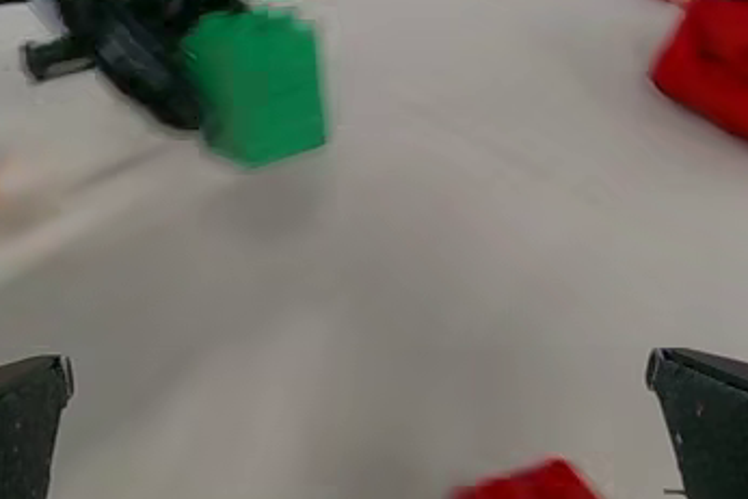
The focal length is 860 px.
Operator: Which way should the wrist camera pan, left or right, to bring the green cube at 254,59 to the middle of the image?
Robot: left
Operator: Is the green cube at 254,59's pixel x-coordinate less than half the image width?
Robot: yes
